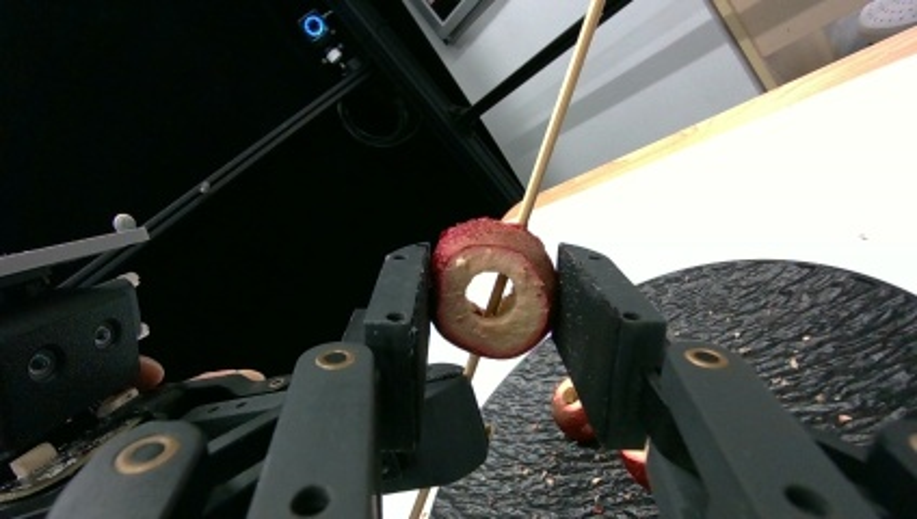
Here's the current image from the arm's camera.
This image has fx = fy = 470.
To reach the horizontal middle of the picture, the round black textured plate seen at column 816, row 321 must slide left.
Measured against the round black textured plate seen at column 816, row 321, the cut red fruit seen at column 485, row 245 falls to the left in the image.
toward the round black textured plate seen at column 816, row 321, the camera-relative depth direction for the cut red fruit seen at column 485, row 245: farther
